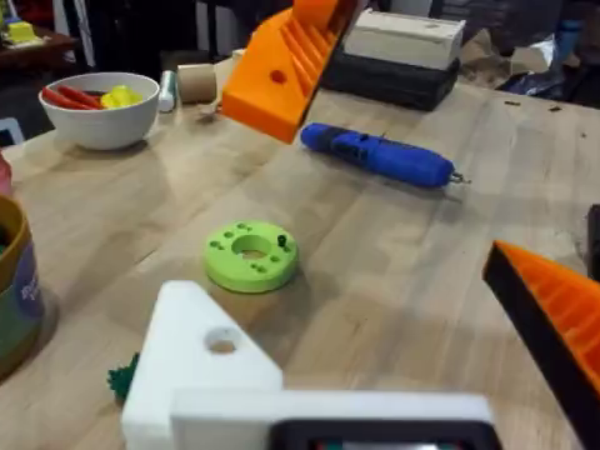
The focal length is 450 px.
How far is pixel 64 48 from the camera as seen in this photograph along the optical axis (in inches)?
54.81

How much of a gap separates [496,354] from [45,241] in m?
0.424

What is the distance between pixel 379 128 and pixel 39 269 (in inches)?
20.25

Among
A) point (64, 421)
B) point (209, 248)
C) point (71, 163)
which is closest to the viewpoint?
point (64, 421)

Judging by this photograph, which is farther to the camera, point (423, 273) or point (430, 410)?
point (423, 273)

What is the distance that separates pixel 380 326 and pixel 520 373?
0.108m

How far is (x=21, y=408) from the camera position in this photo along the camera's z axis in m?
0.297

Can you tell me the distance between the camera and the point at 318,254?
453 mm

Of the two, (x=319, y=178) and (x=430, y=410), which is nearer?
(x=430, y=410)

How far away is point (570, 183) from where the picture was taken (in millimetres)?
609

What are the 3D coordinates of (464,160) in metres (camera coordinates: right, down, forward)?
(0.226, -0.089, 0.641)

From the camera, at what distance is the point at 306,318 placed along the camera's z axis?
0.383 m

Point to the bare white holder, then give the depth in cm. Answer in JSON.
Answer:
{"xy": [196, 368], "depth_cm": 13.0}

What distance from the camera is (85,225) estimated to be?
0.467m

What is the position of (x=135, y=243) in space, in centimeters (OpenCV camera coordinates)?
(-16.5, 1.8, 44.9)

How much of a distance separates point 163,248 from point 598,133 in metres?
0.702

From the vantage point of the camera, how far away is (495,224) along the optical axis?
51.7 cm

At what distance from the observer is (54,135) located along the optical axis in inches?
25.03
